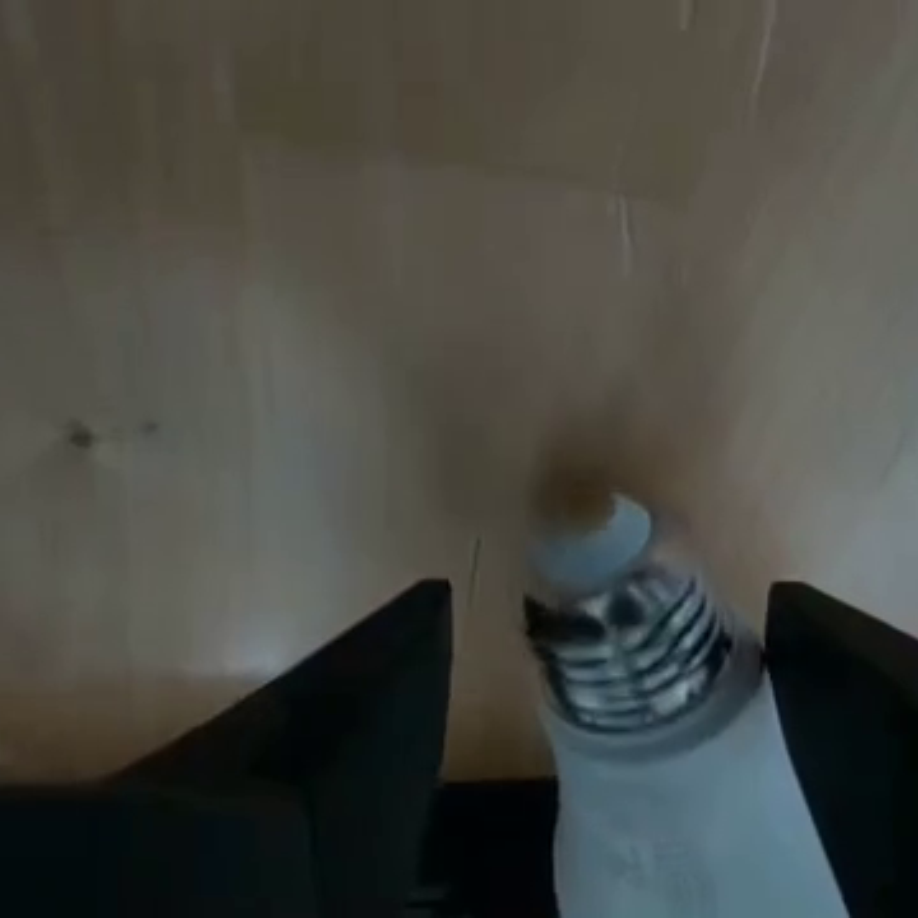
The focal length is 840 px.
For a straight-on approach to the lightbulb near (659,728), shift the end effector 6 mm right and 13 mm down.
